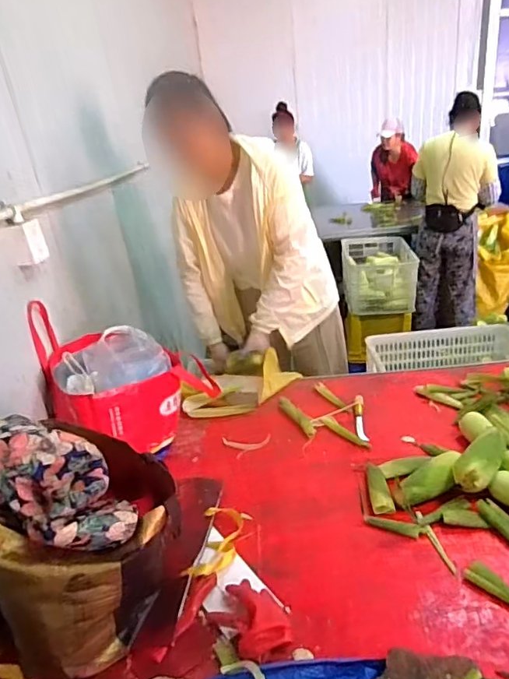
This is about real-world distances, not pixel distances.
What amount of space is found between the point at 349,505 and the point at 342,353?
109.5 centimetres

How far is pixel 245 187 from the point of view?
64.90 inches

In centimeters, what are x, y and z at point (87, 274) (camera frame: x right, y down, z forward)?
(-50.4, -18.9, 166.1)

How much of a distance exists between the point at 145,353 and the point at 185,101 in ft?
2.653

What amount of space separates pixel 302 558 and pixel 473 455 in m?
0.425

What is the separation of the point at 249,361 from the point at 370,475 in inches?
30.11

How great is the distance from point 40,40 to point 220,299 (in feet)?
2.948

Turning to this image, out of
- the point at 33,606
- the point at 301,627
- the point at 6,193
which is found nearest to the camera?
the point at 33,606

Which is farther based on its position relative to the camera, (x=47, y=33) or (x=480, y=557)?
(x=47, y=33)

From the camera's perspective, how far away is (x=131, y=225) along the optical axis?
2348 mm

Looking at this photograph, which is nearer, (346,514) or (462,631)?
(462,631)

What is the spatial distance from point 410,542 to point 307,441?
1.421 feet

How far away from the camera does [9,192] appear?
49.86 inches

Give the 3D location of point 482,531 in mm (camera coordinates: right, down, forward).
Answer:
(455, 382, 903)

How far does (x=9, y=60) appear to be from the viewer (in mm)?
1325

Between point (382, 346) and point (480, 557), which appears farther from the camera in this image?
point (382, 346)

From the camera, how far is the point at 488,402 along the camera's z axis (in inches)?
49.93

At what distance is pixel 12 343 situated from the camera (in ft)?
3.697

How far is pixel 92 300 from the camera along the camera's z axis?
1665 mm

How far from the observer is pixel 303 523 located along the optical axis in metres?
0.987

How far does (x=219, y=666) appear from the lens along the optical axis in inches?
28.16

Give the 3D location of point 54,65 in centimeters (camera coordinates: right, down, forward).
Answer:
(-54.2, -75.1, 158.1)

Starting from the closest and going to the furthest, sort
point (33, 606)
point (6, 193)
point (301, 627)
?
point (33, 606), point (301, 627), point (6, 193)
